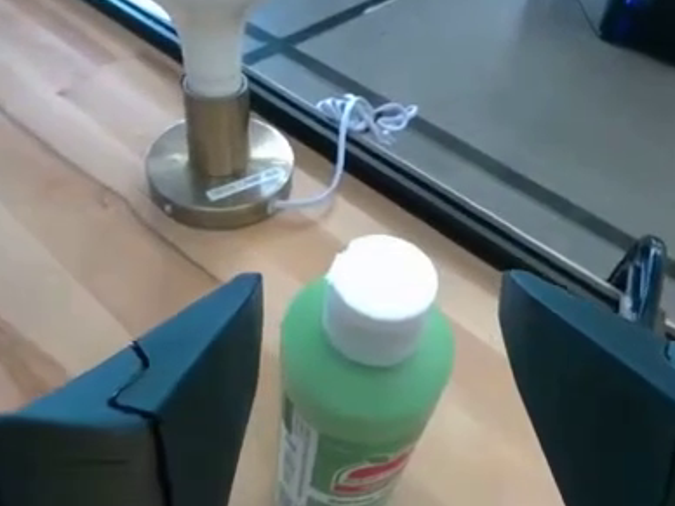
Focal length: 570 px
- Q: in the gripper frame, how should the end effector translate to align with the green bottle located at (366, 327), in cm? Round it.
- Just 0 cm left and 2 cm down.
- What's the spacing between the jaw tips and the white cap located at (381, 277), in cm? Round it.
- roughly 3 cm
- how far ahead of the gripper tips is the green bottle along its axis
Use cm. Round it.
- 2 cm along the approach axis.
